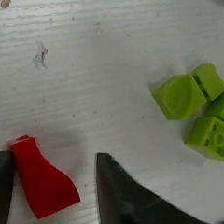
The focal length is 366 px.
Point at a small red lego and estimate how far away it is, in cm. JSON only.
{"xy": [43, 177], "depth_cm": 14.5}
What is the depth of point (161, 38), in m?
0.17
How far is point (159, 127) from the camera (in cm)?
17.5
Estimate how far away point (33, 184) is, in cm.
14.4
